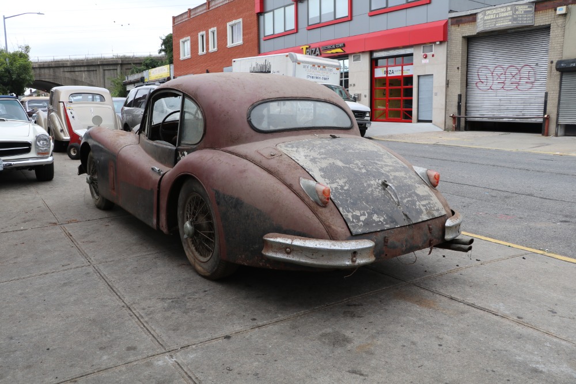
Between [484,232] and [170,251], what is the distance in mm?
3392

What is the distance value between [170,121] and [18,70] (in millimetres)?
38202

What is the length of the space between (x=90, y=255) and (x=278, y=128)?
7.20ft

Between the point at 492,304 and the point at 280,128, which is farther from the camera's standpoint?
the point at 280,128

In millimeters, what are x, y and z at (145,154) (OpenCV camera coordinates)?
(-1458, -380, 5383)

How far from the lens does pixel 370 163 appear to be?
4.21 m

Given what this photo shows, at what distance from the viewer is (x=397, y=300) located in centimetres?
387

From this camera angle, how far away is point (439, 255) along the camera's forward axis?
16.4ft

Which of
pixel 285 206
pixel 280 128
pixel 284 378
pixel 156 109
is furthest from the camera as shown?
pixel 156 109

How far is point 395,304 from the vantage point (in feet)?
12.4

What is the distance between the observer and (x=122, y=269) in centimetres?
460

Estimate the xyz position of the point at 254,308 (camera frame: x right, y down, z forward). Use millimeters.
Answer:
(-235, 827, 3730)

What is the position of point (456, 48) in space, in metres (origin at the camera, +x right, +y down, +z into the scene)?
(7.13, -6.08, 22.28)

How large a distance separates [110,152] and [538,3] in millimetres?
18580

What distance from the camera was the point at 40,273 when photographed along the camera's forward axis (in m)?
4.54

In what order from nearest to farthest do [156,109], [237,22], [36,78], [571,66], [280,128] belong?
[280,128], [156,109], [571,66], [237,22], [36,78]

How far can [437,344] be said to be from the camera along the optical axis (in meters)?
3.18

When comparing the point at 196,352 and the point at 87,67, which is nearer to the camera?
the point at 196,352

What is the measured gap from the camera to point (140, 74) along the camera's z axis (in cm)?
5628

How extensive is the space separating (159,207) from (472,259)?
2.92 meters

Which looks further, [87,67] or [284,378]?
[87,67]

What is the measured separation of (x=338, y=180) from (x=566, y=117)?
1812 cm

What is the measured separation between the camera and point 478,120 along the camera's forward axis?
2244 centimetres
